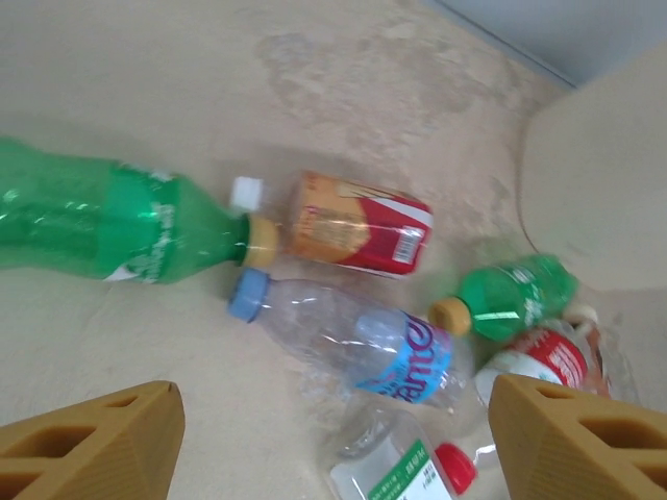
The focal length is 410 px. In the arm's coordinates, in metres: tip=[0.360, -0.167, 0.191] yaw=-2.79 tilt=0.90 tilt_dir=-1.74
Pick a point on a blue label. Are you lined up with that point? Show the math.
Blue label: at (413, 377)
Spot straight below the gripper: (173, 378)
Gap right in the image: about 0.128 m
Gap up in the image: about 0.001 m
Image right, in the arm's axes = (cos(yaw), sin(yaw)) = (cos(-2.79), sin(-2.79)) = (-0.939, -0.344)
Image up, in the arm's axes = (-sin(yaw), cos(yaw)) = (0.344, -0.939)
Move = gap right * image right + gap up * image up = 0.128 * (-0.939, -0.344) + 0.001 * (0.344, -0.939) = (-0.120, -0.045) m
Goal = tip + move = (0.360, -0.167) + (-0.120, -0.045) = (0.240, -0.212) m
Length of the move = sqrt((-0.120)^2 + (-0.045)^2) = 0.128 m
Lined up (within 0.02 m)? 0.128 >= 0.02, so no
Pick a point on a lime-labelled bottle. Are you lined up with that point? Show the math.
Lime-labelled bottle: at (501, 299)
Spot straight below the gripper: (173, 378)
Gap right in the image: about 0.230 m
Gap up in the image: about 0.060 m
Image right, in the arm's axes = (cos(yaw), sin(yaw)) = (cos(-2.79), sin(-2.79)) = (-0.939, -0.344)
Image up, in the arm's axes = (-sin(yaw), cos(yaw)) = (0.344, -0.939)
Move = gap right * image right + gap up * image up = 0.230 * (-0.939, -0.344) + 0.060 * (0.344, -0.939) = (-0.195, -0.135) m
Goal = tip + move = (0.360, -0.167) + (-0.195, -0.135) = (0.165, -0.302) m
Length of the move = sqrt((-0.195)^2 + (-0.135)^2) = 0.237 m
Lined up (within 0.02 m)? 0.237 >= 0.02, so no
